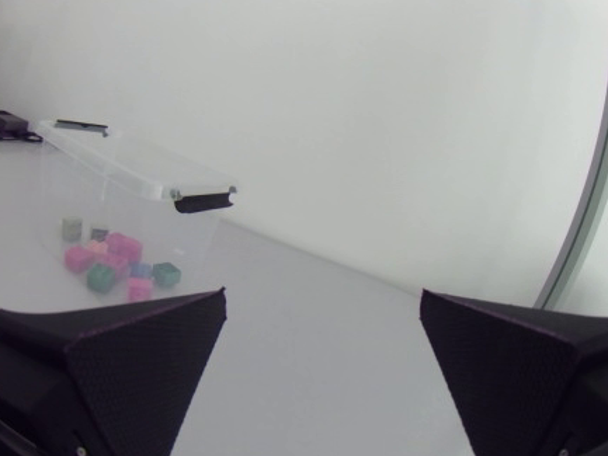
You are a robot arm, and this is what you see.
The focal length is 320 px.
Query: How far away does the spot at (501, 284) sit from the point where this was shot?
Result: 79.3 cm
Query: Camera distance of the spot at (257, 145)?
Result: 77.4 cm
Query: the depth at the spot at (253, 312)?
Result: 46.0 cm
Query: the spot at (486, 242) vs the spot at (405, 4), which is further away
Result: the spot at (486, 242)
